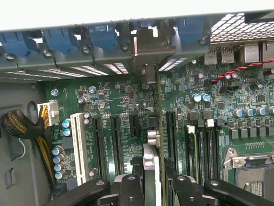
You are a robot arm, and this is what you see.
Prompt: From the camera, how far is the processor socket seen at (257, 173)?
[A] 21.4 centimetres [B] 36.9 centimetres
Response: [A]

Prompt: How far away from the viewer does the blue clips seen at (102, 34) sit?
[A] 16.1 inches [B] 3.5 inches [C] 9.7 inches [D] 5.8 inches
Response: [B]

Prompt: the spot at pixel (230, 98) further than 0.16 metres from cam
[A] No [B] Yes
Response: [B]

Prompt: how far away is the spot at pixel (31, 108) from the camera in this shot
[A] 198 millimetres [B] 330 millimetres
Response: [A]

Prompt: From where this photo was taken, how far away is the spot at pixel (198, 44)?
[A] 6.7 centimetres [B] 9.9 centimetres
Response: [B]

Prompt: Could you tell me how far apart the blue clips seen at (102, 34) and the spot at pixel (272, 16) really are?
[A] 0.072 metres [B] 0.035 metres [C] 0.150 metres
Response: [A]

